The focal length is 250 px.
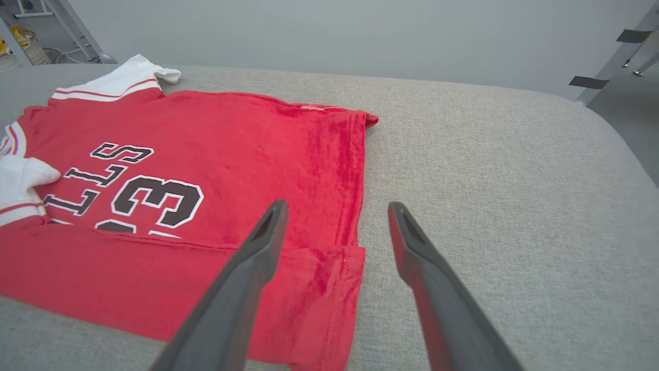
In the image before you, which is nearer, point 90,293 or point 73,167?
point 90,293

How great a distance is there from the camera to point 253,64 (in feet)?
1.977

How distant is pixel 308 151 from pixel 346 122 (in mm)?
46

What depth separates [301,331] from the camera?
0.160m

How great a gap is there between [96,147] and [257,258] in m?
0.304

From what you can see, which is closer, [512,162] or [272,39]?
[512,162]

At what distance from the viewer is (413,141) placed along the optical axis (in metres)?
0.265

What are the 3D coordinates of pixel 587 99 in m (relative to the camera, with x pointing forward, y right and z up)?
(0.493, 0.531, 0.176)

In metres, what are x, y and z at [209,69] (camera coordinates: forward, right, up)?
(0.385, -0.184, 0.179)

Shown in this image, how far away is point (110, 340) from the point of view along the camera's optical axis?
16.9 cm

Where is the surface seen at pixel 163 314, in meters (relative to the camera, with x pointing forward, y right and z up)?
(0.174, -0.117, -0.092)

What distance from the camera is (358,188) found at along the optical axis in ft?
0.698

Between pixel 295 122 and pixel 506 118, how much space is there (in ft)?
0.816

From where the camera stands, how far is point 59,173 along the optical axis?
241 millimetres

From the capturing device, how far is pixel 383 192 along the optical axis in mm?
227

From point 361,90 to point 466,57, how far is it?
29.9 centimetres

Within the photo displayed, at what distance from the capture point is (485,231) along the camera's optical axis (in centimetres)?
20.6

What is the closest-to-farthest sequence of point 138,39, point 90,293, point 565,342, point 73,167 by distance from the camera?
point 565,342 → point 90,293 → point 73,167 → point 138,39

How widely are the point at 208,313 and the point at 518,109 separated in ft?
1.262

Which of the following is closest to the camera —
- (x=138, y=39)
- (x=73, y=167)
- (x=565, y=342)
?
(x=565, y=342)

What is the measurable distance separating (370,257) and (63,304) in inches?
9.28

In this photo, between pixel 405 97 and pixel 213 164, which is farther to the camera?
pixel 405 97

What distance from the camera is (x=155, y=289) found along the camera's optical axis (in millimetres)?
182
